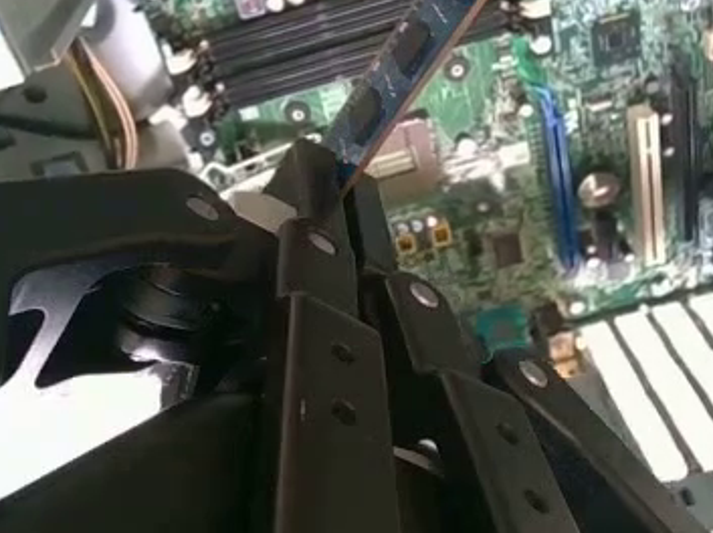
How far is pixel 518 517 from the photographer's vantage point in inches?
3.09

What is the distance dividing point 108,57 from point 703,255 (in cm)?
32.0

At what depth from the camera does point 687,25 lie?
0.360 meters

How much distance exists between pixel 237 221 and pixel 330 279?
1.7 cm

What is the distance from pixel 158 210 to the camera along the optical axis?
104 millimetres

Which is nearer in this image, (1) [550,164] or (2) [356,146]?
(2) [356,146]

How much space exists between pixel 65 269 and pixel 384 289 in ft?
0.161

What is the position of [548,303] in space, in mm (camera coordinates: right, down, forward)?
(103, 20, 443)

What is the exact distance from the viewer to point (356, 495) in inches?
2.86

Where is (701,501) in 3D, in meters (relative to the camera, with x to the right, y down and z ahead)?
(0.145, 0.099, 0.354)

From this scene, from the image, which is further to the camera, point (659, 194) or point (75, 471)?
point (659, 194)

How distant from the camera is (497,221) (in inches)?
16.11

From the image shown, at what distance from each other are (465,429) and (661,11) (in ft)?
1.053

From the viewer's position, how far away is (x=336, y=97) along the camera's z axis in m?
0.362

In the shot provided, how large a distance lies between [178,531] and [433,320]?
58 mm

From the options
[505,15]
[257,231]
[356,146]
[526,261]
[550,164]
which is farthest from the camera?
[526,261]

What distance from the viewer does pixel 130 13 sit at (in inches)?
13.28

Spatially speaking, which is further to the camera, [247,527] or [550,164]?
[550,164]

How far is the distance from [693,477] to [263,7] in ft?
0.902

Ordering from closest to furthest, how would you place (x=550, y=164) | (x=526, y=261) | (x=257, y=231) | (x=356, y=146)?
(x=257, y=231) < (x=356, y=146) < (x=550, y=164) < (x=526, y=261)

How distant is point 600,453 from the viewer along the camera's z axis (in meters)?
0.106

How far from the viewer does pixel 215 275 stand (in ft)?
0.356

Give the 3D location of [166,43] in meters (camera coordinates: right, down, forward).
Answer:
(-0.082, -0.096, 0.334)
